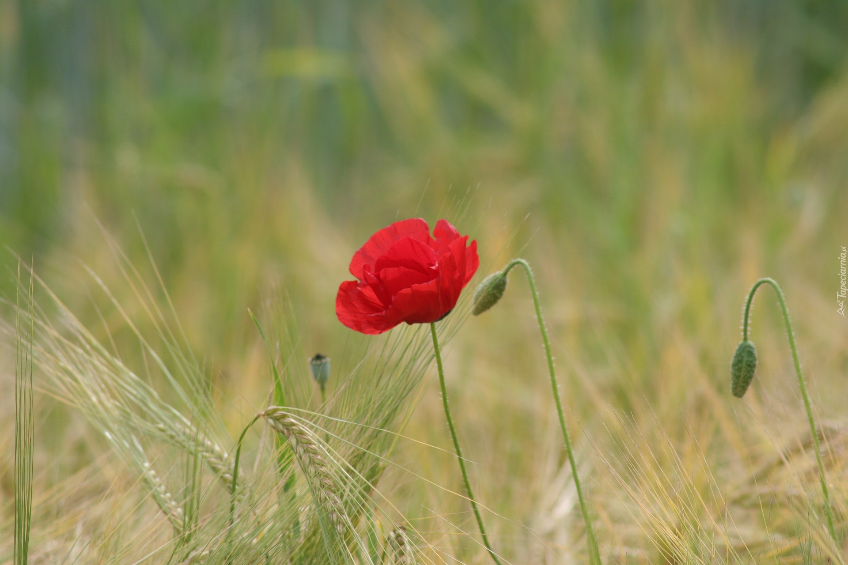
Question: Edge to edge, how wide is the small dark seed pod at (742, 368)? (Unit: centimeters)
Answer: 1 centimeter

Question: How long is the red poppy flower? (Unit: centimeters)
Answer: 6 centimeters

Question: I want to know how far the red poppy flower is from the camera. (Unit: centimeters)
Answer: 47 centimeters

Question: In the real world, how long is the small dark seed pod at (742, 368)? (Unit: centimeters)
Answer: 2 centimeters

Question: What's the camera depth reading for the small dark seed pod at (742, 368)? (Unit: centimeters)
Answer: 50 centimeters

